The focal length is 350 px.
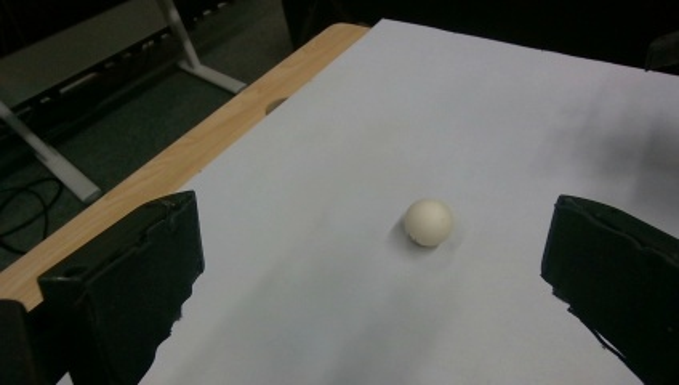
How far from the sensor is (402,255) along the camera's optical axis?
0.296 metres

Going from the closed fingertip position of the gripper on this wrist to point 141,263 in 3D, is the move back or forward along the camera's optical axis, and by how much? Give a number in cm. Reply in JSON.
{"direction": "back", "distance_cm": 4.8}

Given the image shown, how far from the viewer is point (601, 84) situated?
41.7cm

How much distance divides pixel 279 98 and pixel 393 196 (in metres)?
0.251

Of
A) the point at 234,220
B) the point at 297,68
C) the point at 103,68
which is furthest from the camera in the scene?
the point at 103,68

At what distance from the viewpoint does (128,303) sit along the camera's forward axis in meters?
0.062

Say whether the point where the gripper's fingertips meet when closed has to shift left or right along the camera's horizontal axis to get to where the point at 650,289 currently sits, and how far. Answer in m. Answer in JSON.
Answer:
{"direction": "right", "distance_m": 0.045}

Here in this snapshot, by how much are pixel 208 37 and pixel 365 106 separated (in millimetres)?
1937

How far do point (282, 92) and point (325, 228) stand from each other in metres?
0.266

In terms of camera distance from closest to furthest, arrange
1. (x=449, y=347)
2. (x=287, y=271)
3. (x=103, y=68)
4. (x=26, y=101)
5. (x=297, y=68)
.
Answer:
(x=449, y=347) → (x=287, y=271) → (x=297, y=68) → (x=26, y=101) → (x=103, y=68)

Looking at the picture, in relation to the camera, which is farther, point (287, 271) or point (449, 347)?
point (287, 271)

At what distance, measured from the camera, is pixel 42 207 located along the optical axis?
126.6 centimetres

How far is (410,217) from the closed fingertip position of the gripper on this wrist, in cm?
17.9

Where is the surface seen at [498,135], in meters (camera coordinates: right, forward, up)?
(0.176, 0.378, 0.062)

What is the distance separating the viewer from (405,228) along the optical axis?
11.40 inches

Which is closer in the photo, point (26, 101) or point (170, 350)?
point (170, 350)

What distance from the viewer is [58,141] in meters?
1.518

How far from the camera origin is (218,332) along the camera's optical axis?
0.267m

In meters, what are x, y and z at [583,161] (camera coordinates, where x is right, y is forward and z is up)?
(0.246, 0.344, 0.031)

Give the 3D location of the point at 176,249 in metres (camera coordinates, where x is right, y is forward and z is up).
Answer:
(-0.035, 0.075, -0.012)

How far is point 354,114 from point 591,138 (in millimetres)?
257

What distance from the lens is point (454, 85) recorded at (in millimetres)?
444

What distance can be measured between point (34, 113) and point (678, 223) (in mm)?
2284

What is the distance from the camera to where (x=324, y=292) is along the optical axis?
0.280m

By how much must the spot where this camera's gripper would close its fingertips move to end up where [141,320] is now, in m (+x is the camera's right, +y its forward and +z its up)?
(-0.048, -0.048, -0.017)

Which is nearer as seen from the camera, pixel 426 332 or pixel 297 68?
pixel 426 332
